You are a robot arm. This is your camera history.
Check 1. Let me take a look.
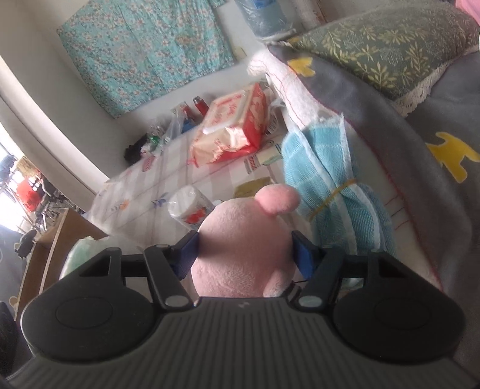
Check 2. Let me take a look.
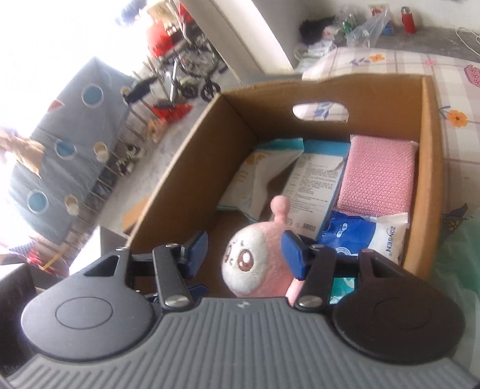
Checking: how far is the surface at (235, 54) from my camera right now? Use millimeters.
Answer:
1355
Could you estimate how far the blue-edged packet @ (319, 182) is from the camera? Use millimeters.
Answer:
276
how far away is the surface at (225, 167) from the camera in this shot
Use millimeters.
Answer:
372
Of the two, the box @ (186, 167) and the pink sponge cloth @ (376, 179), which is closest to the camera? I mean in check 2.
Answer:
pink sponge cloth
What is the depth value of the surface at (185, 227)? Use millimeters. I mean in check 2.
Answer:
338
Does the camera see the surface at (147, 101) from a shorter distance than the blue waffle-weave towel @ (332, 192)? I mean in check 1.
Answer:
no
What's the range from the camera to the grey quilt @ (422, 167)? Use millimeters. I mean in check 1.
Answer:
149
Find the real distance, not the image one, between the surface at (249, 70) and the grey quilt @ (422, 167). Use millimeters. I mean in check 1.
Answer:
495
